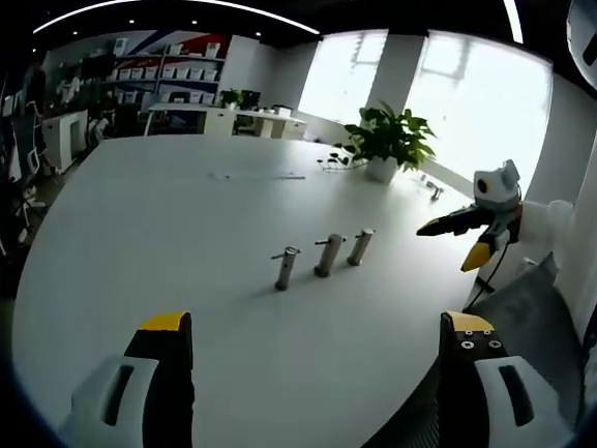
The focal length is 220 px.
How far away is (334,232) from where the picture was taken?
435 millimetres

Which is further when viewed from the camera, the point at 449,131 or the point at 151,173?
the point at 449,131

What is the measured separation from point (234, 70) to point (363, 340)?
18.724ft

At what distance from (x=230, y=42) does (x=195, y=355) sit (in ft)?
19.09

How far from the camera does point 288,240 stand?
37.5cm

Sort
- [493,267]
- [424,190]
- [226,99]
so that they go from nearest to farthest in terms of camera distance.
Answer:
1. [424,190]
2. [493,267]
3. [226,99]

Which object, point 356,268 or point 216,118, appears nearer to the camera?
point 356,268

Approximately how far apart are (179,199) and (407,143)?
882 millimetres

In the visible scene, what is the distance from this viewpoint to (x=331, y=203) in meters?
0.56

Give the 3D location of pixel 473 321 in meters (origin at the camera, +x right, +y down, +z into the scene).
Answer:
(0.090, 0.052, 0.079)

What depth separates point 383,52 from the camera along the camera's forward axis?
2.26 metres

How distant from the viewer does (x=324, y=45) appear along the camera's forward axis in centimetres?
325.3

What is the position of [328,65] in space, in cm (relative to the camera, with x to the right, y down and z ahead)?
(51.1, -293.4, 326.2)

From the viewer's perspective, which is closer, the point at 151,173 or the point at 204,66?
the point at 151,173

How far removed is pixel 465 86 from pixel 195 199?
9.373 feet

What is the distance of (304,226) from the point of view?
0.43 m

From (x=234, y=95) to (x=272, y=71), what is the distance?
8.973ft

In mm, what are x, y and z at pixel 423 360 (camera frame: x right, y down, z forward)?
(156, 176, 205)

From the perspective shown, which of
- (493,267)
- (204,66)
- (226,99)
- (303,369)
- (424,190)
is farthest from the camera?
(204,66)

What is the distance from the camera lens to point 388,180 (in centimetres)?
90.7

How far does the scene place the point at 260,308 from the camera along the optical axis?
0.24 meters

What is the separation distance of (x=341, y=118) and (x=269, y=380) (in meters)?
3.67

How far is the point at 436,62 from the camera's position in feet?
5.81
